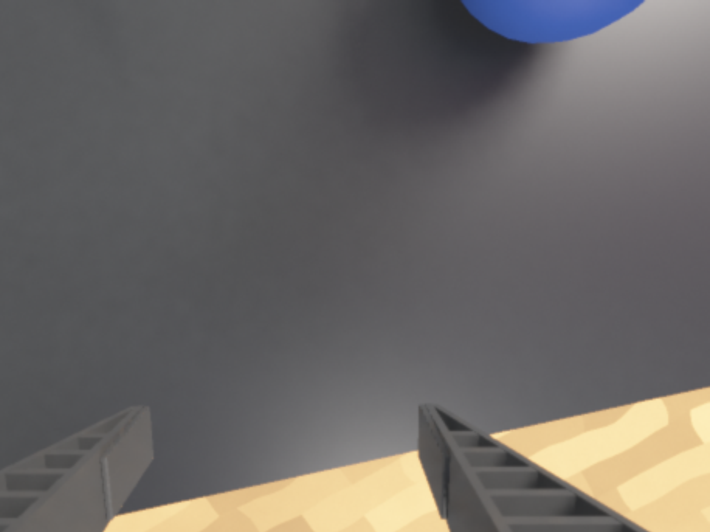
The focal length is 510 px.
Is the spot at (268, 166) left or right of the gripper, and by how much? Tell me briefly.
Best guess: 1.1 cm to the left.
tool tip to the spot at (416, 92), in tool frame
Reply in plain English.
Approximately 4.2 cm to the right, 9.1 cm up and 7.8 cm forward.
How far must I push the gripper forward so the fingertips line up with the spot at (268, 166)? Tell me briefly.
7.8 cm more.
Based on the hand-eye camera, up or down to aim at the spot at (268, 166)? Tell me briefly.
Up.
